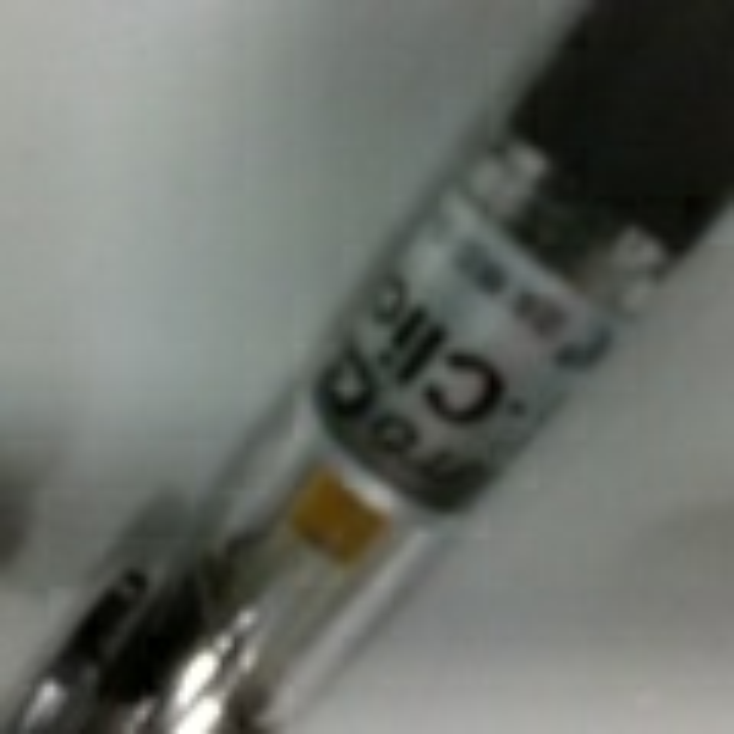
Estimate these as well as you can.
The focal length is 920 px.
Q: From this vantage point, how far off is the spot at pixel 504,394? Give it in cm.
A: Looks like 4.7cm.
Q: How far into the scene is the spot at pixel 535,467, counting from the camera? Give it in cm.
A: Approximately 6.2cm.
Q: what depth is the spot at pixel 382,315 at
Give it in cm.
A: Approximately 4.9cm.
